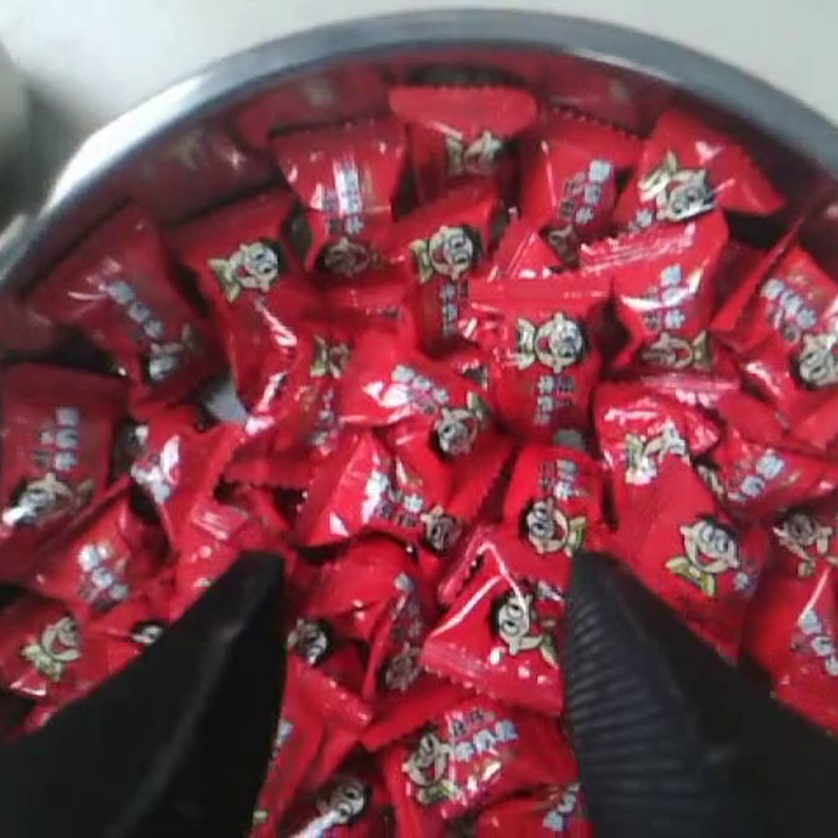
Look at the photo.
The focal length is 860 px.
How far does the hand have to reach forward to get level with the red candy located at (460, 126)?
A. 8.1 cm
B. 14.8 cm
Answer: A
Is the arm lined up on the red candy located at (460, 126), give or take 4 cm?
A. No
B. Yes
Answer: A
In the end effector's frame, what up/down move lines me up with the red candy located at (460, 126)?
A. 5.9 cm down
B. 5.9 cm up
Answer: B
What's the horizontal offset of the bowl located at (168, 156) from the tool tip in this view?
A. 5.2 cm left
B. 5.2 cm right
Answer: A
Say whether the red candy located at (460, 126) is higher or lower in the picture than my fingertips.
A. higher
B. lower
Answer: A
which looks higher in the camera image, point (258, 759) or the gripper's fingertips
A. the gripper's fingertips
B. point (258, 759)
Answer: A
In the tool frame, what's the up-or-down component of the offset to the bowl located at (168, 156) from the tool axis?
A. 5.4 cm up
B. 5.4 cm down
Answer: A
